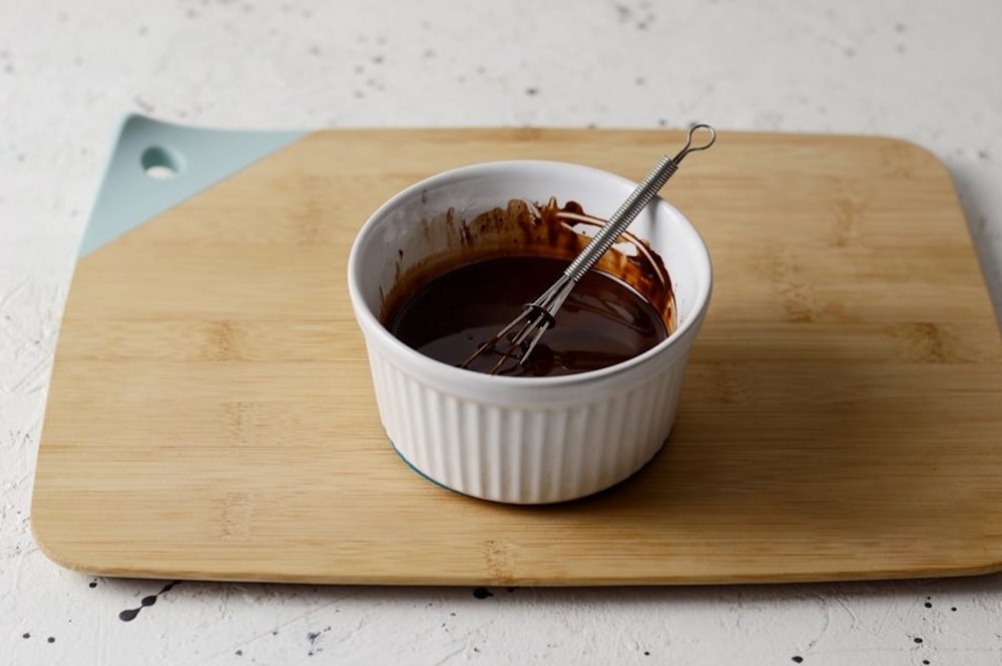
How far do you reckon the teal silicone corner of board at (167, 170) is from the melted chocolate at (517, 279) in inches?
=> roughly 5.7 inches
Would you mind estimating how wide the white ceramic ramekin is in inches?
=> roughly 3.7 inches
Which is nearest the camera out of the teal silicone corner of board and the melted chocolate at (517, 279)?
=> the melted chocolate
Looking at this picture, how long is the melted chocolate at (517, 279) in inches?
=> roughly 3.0 inches
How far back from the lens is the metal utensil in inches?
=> roughly 21.9 inches
